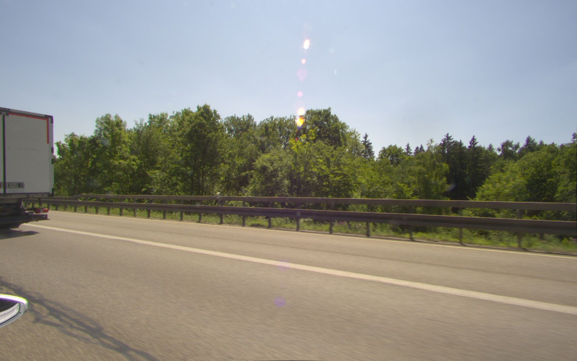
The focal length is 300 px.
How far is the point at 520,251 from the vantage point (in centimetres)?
744

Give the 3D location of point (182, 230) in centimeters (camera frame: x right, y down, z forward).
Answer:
(-383, 154, 1067)

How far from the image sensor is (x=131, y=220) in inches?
541

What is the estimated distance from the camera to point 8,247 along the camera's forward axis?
24.9ft

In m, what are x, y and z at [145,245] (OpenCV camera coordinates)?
(-3.80, 1.51, 7.85)

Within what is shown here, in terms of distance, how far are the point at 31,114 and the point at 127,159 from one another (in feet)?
71.3

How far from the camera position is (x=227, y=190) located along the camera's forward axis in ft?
81.6

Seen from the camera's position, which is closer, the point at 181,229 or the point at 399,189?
the point at 181,229

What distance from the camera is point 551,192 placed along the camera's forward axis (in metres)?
54.9

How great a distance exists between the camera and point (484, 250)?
7.23 meters

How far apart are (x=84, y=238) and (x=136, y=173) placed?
1008 inches

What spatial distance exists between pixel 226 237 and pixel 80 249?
3725mm

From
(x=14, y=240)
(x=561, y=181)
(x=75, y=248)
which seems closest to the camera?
(x=75, y=248)

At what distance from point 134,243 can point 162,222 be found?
528 cm

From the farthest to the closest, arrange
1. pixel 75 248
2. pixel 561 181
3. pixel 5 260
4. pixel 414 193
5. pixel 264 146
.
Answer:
1. pixel 561 181
2. pixel 414 193
3. pixel 264 146
4. pixel 75 248
5. pixel 5 260

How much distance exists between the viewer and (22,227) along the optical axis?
37.4 ft

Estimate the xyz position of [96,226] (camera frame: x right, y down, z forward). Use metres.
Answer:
(-7.58, 1.54, 11.60)

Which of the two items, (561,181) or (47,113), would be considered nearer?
(47,113)

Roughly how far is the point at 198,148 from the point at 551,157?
6597cm

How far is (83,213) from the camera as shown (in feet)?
57.9

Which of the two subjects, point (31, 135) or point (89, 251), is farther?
point (31, 135)

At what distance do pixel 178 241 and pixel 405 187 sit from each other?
98.1ft

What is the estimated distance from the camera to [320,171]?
19.7 meters
